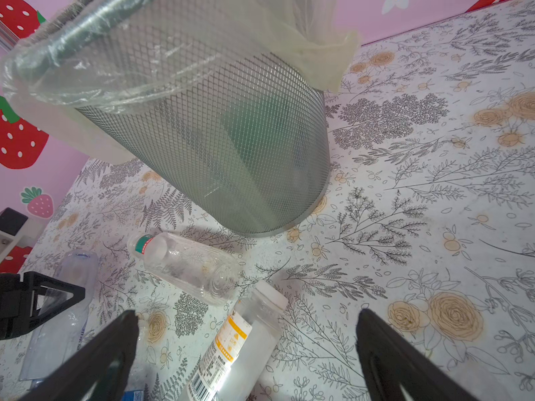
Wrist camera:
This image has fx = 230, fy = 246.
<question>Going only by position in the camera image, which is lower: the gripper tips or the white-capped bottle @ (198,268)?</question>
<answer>the gripper tips</answer>
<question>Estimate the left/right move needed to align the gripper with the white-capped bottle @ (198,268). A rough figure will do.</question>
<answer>left: 76 mm</answer>
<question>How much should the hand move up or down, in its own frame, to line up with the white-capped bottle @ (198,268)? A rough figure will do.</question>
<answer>down: 154 mm</answer>
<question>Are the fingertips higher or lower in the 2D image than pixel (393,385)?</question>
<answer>higher</answer>
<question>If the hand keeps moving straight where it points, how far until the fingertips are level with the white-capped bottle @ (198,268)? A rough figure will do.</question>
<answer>197 mm</answer>
